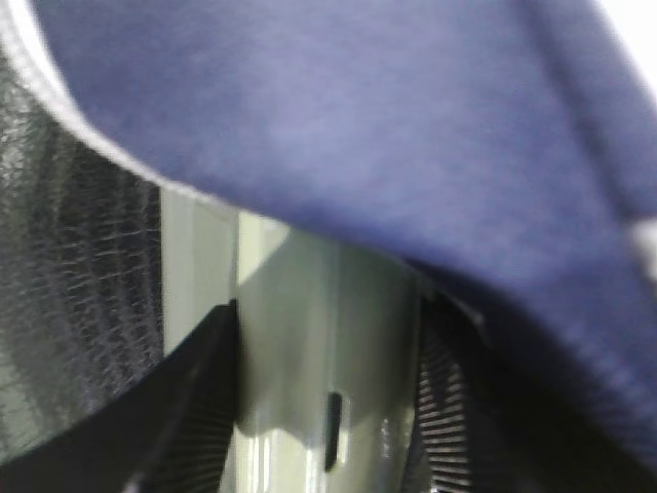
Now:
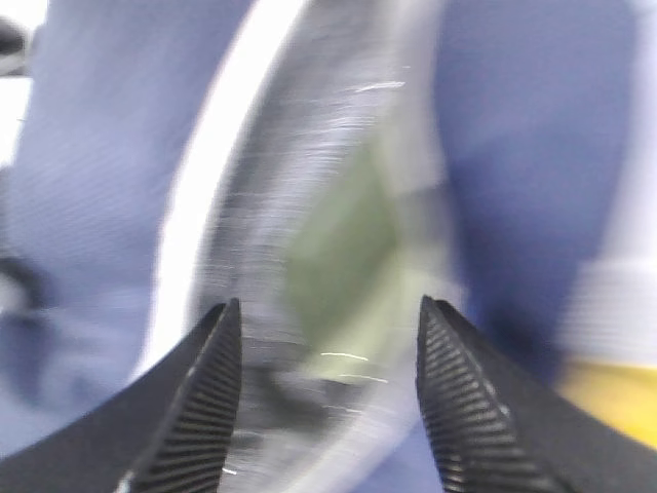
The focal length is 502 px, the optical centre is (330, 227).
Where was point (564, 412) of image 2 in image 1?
on the gripper
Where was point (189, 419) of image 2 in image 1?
on the gripper
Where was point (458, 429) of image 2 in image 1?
on the gripper
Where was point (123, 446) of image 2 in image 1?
on the gripper
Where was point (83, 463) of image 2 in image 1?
on the gripper
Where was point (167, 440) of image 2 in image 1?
on the gripper
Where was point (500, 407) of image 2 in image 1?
on the gripper
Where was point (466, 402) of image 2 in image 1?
on the gripper
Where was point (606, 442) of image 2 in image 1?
on the gripper
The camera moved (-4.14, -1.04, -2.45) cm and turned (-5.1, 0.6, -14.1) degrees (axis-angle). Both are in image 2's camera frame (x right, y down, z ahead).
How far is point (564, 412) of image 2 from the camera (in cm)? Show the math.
Match in image 1: it moves with the camera, so can't triangulate
Estimated depth: about 7.4 cm
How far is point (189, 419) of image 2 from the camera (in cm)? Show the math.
Match in image 1: it moves with the camera, so can't triangulate
Estimated depth: about 8.1 cm
